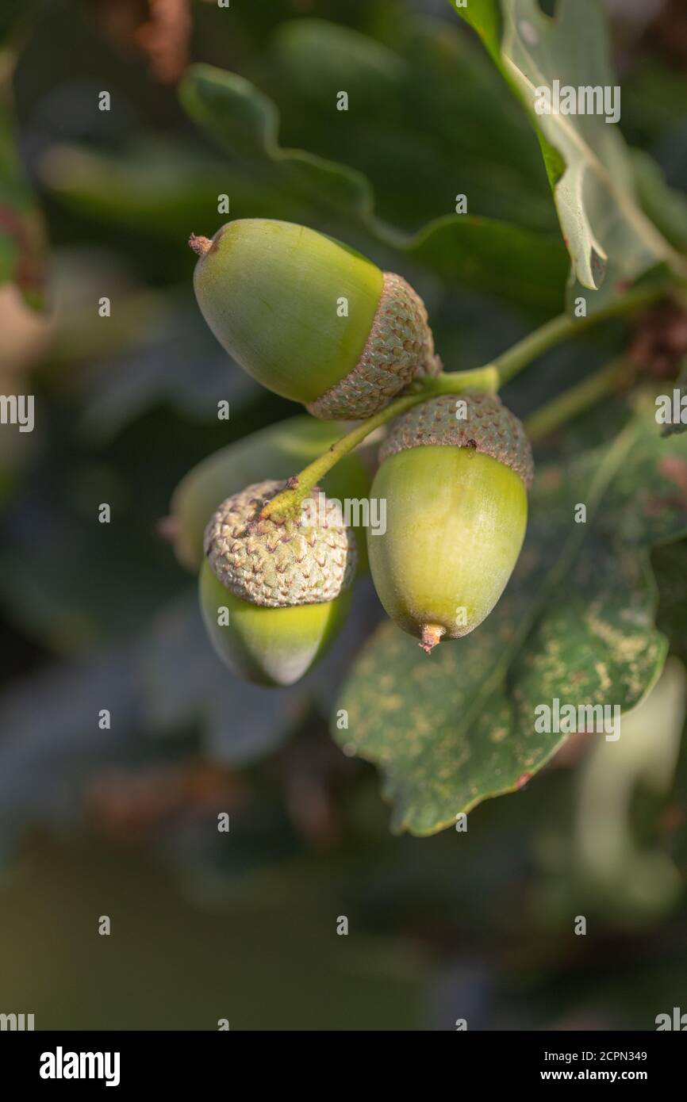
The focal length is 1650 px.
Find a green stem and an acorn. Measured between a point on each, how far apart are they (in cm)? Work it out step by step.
Green stem: pixel (364, 429), depth ≈ 16.7 cm
Acorn: pixel (449, 514), depth ≈ 16.3 cm
Difference in the image plane ≈ 1.2 cm
Depth difference = 16.7 - 16.3 = 0.4 cm
Distance = sqrt(difference in the image plane^2 + depth difference^2) = sqrt(1.2^2 + 0.4^2) = 1.3 cm
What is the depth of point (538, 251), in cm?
20.6
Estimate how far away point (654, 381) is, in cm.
21.5
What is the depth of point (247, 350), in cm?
16.6
